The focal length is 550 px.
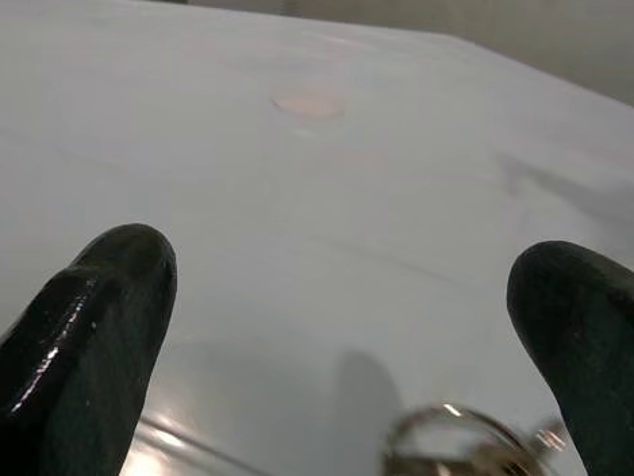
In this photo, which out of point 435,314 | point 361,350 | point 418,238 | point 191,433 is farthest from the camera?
point 418,238

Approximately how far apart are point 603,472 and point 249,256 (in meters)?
0.147

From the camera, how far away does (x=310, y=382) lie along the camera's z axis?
0.158 m

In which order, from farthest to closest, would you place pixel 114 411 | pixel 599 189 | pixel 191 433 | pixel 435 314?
1. pixel 599 189
2. pixel 435 314
3. pixel 191 433
4. pixel 114 411

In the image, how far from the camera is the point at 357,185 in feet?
0.924

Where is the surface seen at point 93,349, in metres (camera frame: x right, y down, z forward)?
(-0.027, 0.013, 0.066)

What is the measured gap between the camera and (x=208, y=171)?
26.6 cm

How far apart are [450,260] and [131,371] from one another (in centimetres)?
17.2

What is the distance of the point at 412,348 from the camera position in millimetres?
178

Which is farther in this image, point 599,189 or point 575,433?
point 599,189

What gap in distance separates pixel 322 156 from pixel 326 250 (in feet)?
0.338

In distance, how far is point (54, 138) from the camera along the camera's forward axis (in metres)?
0.269

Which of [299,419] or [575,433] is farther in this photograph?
[299,419]

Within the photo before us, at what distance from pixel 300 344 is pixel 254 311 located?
20 mm

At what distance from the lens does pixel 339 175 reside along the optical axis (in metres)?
0.290

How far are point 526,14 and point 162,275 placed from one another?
3.053ft

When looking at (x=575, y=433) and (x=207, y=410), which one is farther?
(x=207, y=410)

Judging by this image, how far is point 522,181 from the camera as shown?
0.325m

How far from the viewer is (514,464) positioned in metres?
0.143

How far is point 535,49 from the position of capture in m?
0.863

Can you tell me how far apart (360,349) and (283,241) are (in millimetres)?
64

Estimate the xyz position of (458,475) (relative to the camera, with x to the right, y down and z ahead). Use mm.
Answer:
(35, 59, 139)

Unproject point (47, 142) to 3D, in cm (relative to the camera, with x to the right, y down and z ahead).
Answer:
(-13.3, -4.7, 26.5)
